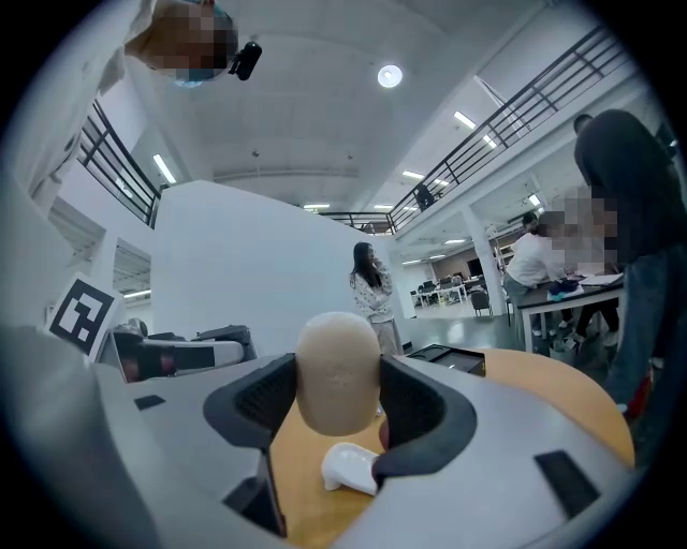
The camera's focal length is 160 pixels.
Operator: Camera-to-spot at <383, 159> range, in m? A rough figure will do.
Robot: 4.1 meters.
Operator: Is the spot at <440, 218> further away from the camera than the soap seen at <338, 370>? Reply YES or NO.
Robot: YES.
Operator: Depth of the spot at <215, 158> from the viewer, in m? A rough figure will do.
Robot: 3.0 meters.
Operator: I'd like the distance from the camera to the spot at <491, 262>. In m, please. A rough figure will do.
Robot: 2.3 meters.
